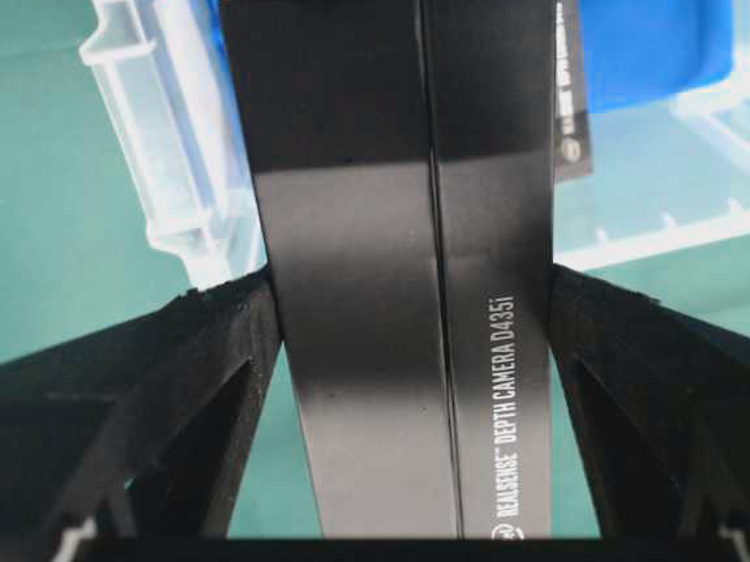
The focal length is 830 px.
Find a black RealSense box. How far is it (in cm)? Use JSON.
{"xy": [322, 18], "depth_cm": 12.5}
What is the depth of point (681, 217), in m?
0.36
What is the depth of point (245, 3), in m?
0.12
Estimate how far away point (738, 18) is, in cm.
45.3
